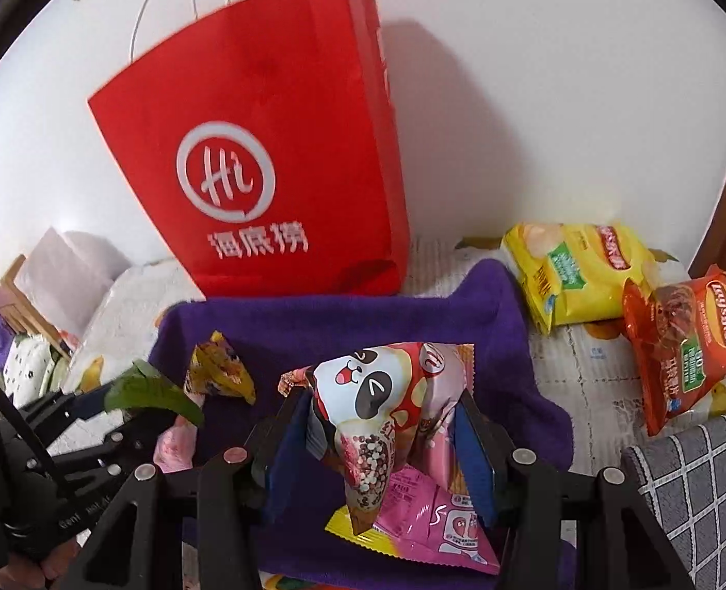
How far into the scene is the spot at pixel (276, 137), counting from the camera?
Roughly 18.0 cm.
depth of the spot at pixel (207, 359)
Roughly 22.3 cm.
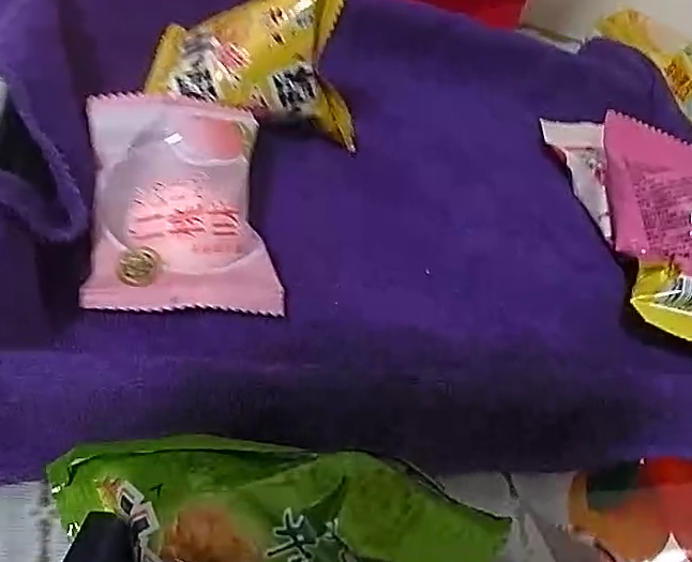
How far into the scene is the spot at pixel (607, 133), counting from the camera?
Roughly 27.0 cm.
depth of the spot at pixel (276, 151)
Roughly 23.2 cm.
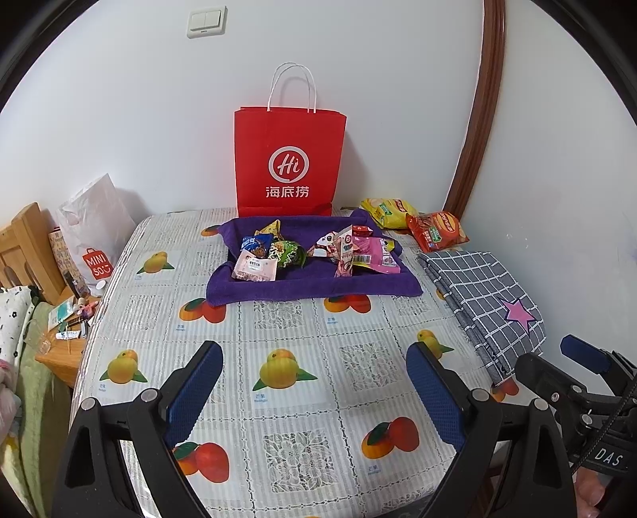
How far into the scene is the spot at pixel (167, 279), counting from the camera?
Roughly 40.6 cm.
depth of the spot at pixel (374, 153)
Roughly 60.5 cm.
